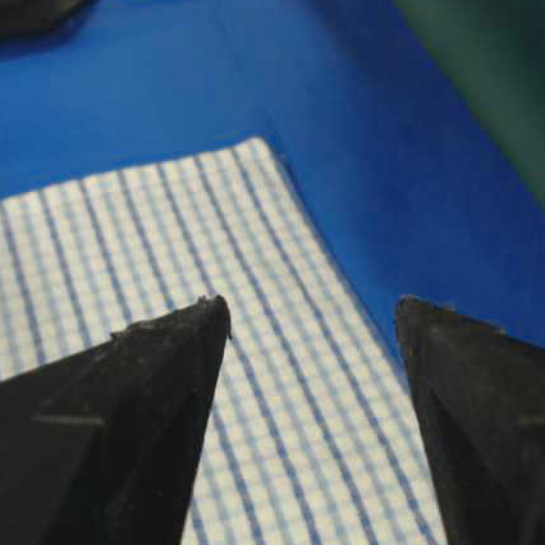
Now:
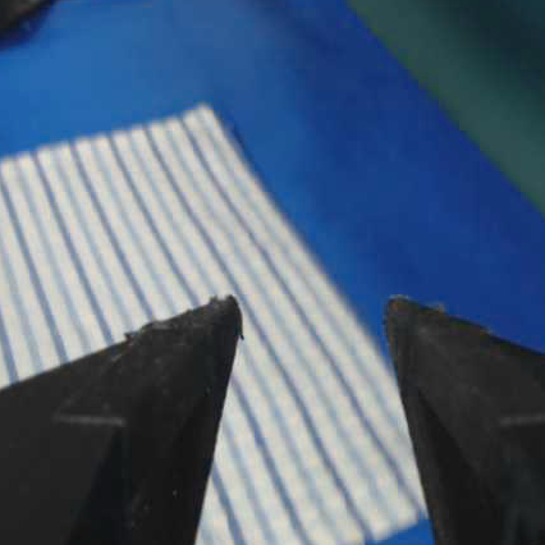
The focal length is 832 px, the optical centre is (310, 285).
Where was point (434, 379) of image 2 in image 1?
on the gripper
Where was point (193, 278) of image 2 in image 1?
[244, 335]
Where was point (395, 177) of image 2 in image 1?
[451, 229]
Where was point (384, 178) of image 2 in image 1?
[439, 230]
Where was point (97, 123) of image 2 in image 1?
[145, 145]
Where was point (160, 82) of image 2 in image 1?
[209, 101]
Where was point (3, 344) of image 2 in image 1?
hidden
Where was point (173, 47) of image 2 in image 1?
[223, 61]
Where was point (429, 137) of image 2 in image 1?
[486, 185]
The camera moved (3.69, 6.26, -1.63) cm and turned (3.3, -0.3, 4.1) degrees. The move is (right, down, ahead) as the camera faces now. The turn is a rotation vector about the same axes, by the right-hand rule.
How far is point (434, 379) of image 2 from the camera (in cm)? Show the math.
Match in image 1: it moves with the camera, so can't triangulate
Depth by eye ≈ 12.3 cm
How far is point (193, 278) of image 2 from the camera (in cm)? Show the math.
Match in image 1: (244, 335)
Lens distortion: small
Corrected for the turn = (244, 335) rotated by (-3.3, 0.3, -4.1) degrees = (254, 388)
Disparity in y = 388 − 278 = 110 px
Pixels from centre = 388 − 285 = 103 px
Depth = (focal length × move down − pixels from centre × move ahead) ÷ disparity = (832 × 6.26 − 103 × (-1.63)) ÷ 110 = (5208.32 − (-167.89)) ÷ 110 = 5376.21 ÷ 110 = 48.9 cm
